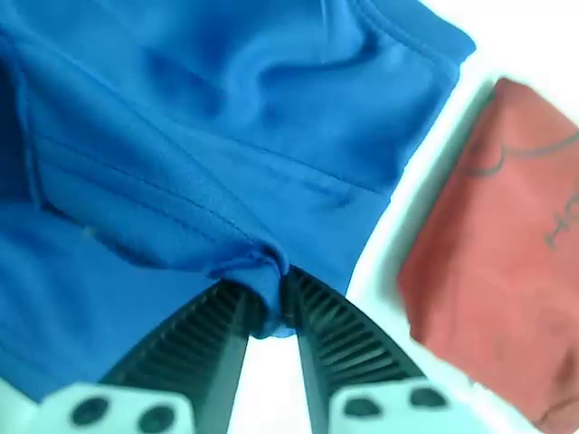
<question>Where along the depth axis is the red shirt at x=498, y=281, counting from the camera?</question>
<answer>~0.192 m.</answer>
<question>please estimate depth for the spot at pixel x=164, y=78</question>
<answer>~0.158 m.</answer>
<question>What's the length of the vector from the blue shirt at x=182, y=146 to the red shirt at x=498, y=281?</question>
<answer>~0.154 m.</answer>
<question>What is the depth value of the blue shirt at x=182, y=146?</question>
<answer>~0.159 m.</answer>
